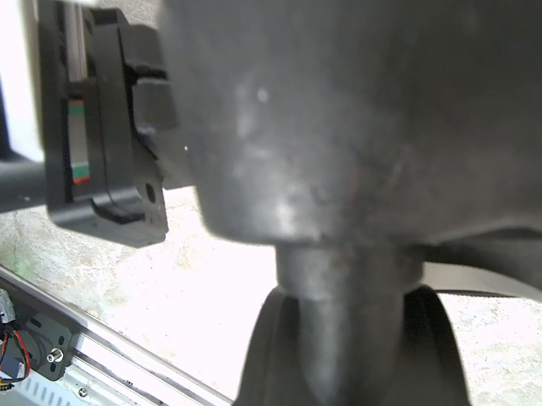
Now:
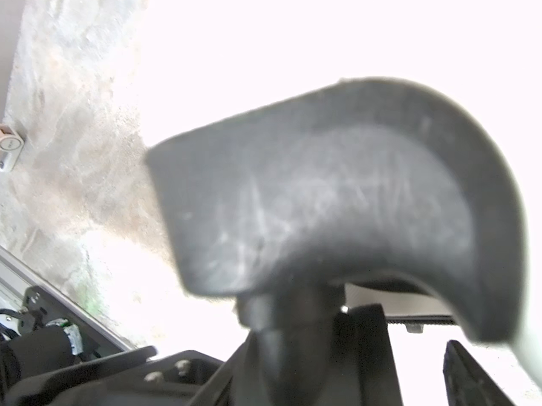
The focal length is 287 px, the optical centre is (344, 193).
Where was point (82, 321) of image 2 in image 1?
[11, 286]
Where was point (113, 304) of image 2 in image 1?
[53, 267]
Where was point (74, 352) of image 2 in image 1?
[5, 320]
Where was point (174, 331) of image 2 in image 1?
[136, 298]
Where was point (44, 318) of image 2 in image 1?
out of view
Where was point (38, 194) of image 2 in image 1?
out of view
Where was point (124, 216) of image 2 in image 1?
hidden
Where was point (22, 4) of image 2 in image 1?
out of view
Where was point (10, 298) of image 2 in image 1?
out of view
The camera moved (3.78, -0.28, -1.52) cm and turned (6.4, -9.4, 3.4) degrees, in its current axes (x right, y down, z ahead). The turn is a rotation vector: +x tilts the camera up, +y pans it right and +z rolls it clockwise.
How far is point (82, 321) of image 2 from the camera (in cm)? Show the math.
Same point in image 1: (11, 286)
Lens distortion: small, but non-square pixels can throw off triangulation
Depth ~ 38.4 cm
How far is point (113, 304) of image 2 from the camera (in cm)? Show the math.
Same point in image 1: (53, 267)
Lens distortion: small, but non-square pixels can throw off triangulation
Depth ~ 37.7 cm
